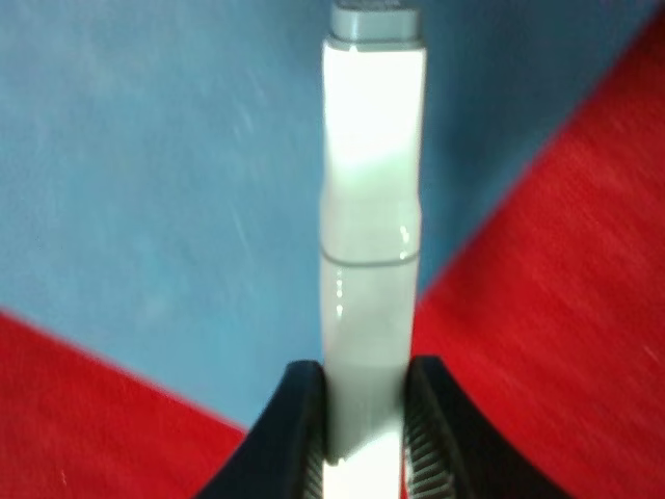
viewer distance to the white pen @ (371, 208): 97 millimetres
the point at (629, 317) z distance from camera: 222 millimetres
direct distance the point at (629, 317)–the white pen @ (371, 208): 161 millimetres
estimated 3D distance, the point at (503, 359) to the point at (578, 214): 62 millimetres
the point at (472, 308) distance to camera: 227 millimetres
lens-to-point at (115, 161) distance: 196 millimetres
the point at (503, 359) distance from viewpoint: 236 millimetres
